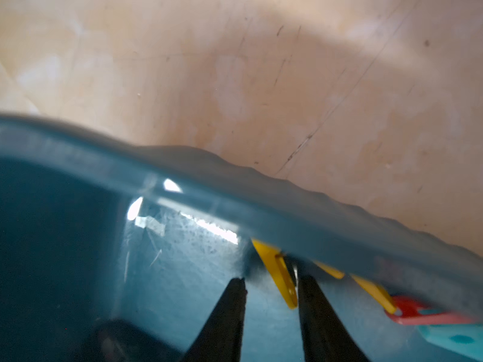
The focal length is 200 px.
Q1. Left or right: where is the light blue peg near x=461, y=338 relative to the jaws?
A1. Right

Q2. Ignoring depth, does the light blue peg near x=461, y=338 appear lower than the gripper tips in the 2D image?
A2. Yes

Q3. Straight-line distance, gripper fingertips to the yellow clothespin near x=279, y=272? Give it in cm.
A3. 1.4 centimeters

